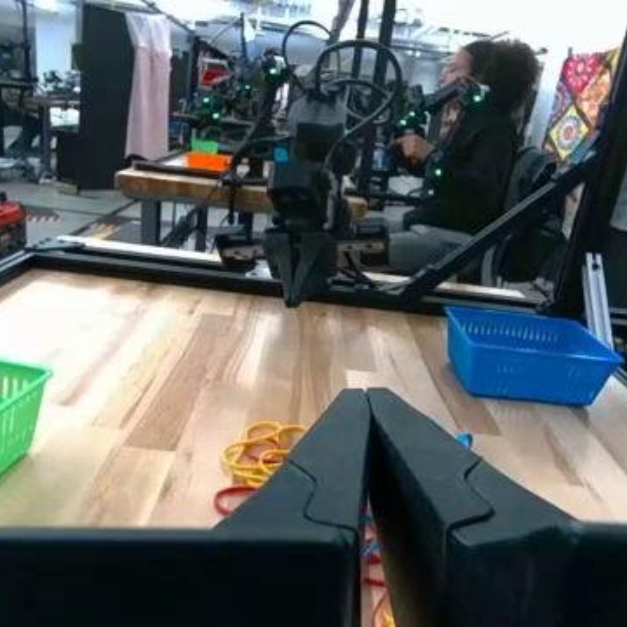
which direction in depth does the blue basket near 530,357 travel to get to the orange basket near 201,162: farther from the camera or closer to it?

Farther

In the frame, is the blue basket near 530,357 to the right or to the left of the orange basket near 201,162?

Right

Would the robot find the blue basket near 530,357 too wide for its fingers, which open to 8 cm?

Yes

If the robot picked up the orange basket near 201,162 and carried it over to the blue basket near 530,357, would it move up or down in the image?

Down

